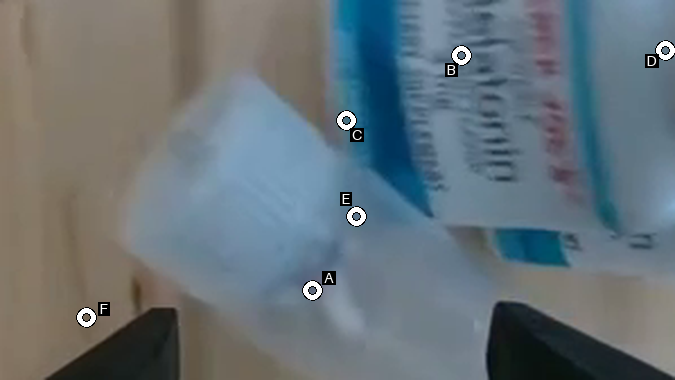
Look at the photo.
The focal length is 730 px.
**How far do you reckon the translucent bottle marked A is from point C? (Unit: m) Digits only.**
0.033

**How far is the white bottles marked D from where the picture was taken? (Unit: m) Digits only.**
0.094

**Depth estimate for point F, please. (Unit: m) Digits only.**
0.260

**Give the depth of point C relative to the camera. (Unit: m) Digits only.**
0.135

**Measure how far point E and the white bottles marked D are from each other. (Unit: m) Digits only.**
0.052

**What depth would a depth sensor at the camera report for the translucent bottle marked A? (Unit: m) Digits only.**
0.120

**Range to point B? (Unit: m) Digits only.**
0.114

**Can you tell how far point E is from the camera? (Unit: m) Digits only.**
0.123

